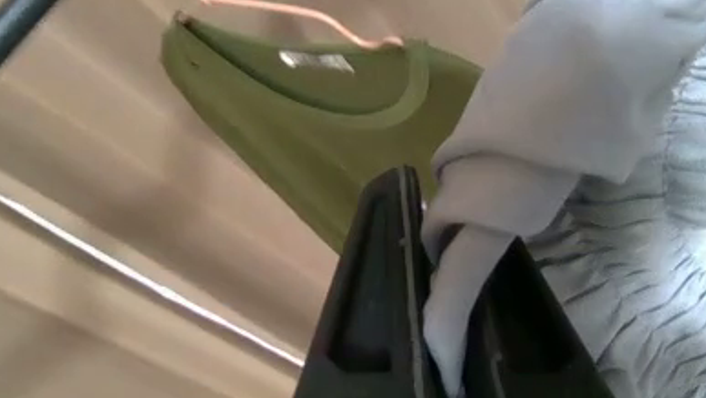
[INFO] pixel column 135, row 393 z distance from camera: 78.3 cm
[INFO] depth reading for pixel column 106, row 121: 62.3 cm
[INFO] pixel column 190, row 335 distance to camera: 80.4 cm
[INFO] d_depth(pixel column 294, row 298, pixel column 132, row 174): 21.6 cm
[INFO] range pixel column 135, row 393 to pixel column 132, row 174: 31.4 cm
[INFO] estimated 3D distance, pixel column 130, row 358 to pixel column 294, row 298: 23.6 cm
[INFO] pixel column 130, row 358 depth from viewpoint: 77.3 cm
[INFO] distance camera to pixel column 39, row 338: 68.1 cm
